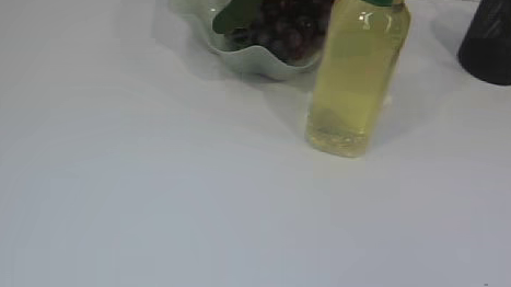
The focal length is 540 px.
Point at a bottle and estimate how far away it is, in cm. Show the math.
Pixel: (371, 18)
Opposite edges: (324, 50), (394, 66)
Span in the image = √((394 − 324)² + (66 − 50)²) = 72 px
Real span ≈ 5.7 cm
Depth = focal length × real span / span in the image = 540 × 5.7 / 72 = 42.8 cm
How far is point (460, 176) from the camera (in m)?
0.498
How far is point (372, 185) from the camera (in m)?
0.480
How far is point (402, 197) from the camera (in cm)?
47.4
